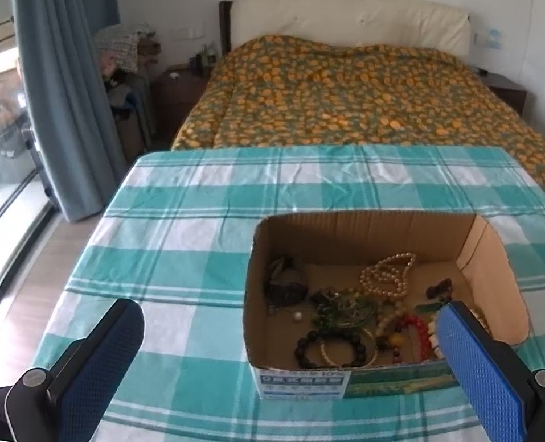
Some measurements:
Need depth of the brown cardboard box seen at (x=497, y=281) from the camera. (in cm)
36.3 cm.
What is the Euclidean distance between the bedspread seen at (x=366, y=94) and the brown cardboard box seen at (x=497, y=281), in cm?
162.4 cm.
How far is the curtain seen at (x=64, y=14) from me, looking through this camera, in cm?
128.5 cm.
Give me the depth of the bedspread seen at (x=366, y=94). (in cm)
177.6 cm.
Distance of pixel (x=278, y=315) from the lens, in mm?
421 mm.
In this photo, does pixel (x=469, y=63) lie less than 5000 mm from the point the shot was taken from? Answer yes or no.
Yes.
